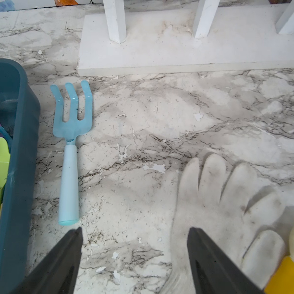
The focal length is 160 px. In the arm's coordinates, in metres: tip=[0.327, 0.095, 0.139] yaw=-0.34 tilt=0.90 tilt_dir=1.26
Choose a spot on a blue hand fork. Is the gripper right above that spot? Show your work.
Blue hand fork: pixel (70, 142)
Going straight down, the gripper lands at: (134, 233)
Error right in the picture ≈ -0.095 m
Error up in the picture ≈ 0.112 m
Picture right, in the arm's axes = (cos(yaw), sin(yaw)) = (cos(-0.34), sin(-0.34)) = (0.943, -0.333)
Picture up, in the arm's axes = (-sin(yaw), cos(yaw)) = (0.333, 0.943)
Move = error right × picture right + error up × picture up = -0.095 × (0.943, -0.333) + 0.112 × (0.333, 0.943) = (-0.052, 0.137) m
Goal = tip + move = (0.327, 0.095) + (-0.052, 0.137) = (0.275, 0.232) m
Distance to move = √((-0.052)² + 0.137²) = 0.147 m
Lined up (within 0.02 m)? 0.147 ≥ 0.02, so no
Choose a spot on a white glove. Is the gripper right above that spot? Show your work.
White glove: pixel (225, 198)
Going straight down, the gripper lands at: (134, 233)
Error right in the picture ≈ 0.121 m
Error up in the picture ≈ 0.040 m
Picture right, in the arm's axes = (cos(yaw), sin(yaw)) = (cos(-0.34), sin(-0.34)) = (0.943, -0.333)
Picture up, in the arm's axes = (-sin(yaw), cos(yaw)) = (0.333, 0.943)
Move = error right × picture right + error up × picture up = 0.121 × (0.943, -0.333) + 0.040 × (0.333, 0.943) = (0.127, -0.003) m
Goal = tip + move = (0.327, 0.095) + (0.127, -0.003) = (0.454, 0.092) m
Distance to move = √(0.127² + (-0.003)²) = 0.127 m
Lined up (within 0.02 m)? 0.127 ≥ 0.02, so no
